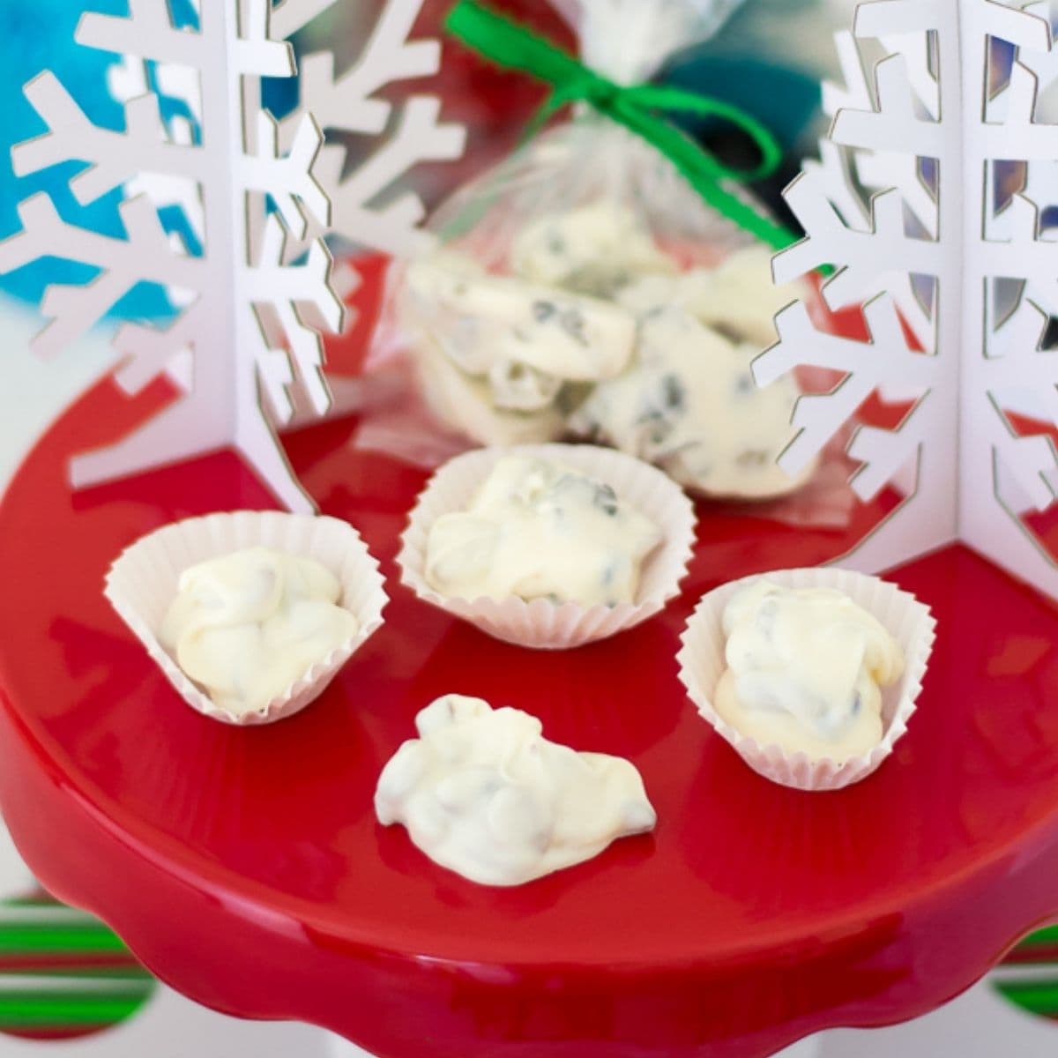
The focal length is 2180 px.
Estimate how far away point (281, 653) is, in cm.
35.4
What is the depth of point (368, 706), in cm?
36.3
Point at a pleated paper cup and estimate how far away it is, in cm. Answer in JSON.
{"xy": [544, 612], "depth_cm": 36.4}
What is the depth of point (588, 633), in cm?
37.2
